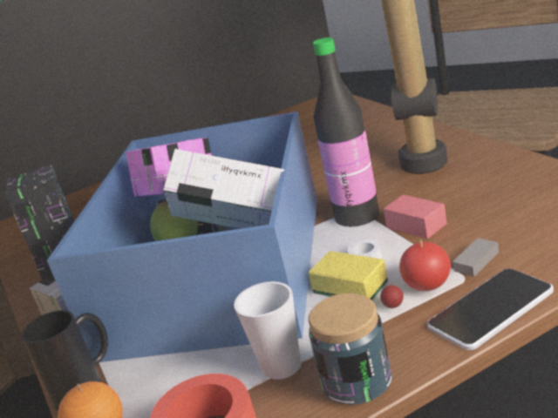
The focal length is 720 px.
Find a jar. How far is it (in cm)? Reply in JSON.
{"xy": [350, 348], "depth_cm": 77.9}
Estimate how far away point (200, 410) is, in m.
0.848
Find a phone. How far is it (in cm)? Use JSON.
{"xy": [489, 308], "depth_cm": 90.8}
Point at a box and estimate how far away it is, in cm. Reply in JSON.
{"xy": [221, 190], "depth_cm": 100.2}
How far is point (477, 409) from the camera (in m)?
1.769
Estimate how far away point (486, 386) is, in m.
1.832
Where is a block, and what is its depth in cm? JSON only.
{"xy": [475, 257], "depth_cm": 99.7}
